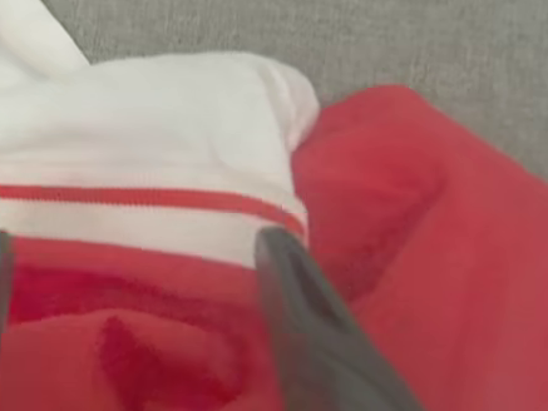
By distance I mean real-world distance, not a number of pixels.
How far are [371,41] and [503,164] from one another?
0.177ft

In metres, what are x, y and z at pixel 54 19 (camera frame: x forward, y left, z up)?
(0.177, 0.066, 0.057)

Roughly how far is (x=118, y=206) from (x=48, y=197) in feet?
0.047

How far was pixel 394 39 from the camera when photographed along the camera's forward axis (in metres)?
0.189

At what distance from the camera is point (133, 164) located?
4.63 inches

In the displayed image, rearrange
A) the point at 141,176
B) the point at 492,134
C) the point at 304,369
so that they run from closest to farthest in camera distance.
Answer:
the point at 304,369
the point at 141,176
the point at 492,134

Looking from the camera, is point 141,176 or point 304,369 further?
point 141,176

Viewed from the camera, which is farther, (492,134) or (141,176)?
(492,134)

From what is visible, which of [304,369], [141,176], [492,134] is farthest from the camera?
[492,134]

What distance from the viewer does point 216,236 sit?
0.391 feet

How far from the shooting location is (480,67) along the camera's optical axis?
0.191 metres

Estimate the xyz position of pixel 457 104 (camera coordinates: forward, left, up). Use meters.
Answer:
(0.187, -0.051, 0.029)

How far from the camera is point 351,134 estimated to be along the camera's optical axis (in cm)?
16.0

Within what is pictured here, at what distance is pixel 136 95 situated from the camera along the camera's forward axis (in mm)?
120

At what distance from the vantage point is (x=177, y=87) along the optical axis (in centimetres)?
12.3

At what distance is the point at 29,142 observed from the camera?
11.5 centimetres

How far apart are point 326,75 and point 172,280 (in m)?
0.090

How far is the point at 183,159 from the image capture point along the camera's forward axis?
119 millimetres

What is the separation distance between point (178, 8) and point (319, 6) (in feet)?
0.138

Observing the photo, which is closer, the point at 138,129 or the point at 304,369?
the point at 304,369

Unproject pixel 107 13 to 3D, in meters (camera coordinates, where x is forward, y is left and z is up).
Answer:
(0.180, 0.051, 0.059)

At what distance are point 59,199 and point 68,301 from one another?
2.1 centimetres

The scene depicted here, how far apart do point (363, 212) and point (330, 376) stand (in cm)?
8.7
